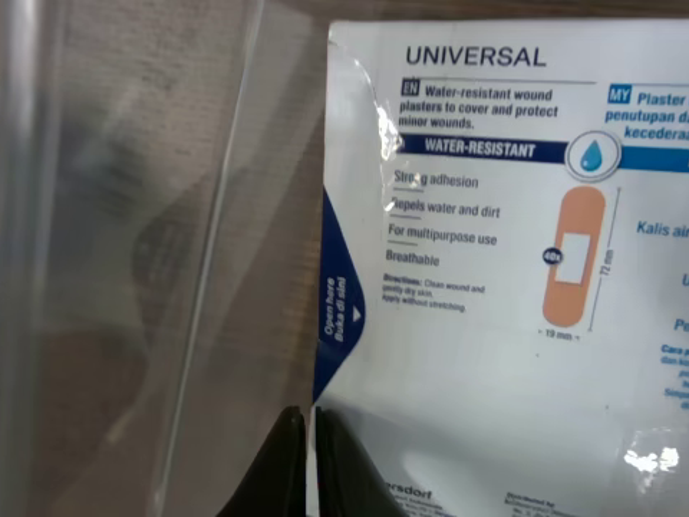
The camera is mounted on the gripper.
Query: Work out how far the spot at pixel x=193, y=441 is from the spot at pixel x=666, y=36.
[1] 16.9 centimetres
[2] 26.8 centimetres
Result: [1]
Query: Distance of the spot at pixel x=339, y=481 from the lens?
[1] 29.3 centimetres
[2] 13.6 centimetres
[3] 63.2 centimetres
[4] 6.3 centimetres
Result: [4]
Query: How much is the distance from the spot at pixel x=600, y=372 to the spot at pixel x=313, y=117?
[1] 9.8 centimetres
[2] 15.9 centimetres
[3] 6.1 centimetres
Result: [1]
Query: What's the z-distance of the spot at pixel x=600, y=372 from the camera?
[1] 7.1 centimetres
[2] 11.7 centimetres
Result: [2]
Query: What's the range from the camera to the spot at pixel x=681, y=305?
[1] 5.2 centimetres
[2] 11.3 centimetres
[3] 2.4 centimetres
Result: [2]
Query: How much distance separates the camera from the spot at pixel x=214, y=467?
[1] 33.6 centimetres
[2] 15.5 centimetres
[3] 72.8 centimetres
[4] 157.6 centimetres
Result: [2]
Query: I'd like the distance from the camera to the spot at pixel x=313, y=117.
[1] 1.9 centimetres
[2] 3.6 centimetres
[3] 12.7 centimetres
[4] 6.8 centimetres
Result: [3]
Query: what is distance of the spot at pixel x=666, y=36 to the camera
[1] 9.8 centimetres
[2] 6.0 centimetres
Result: [1]
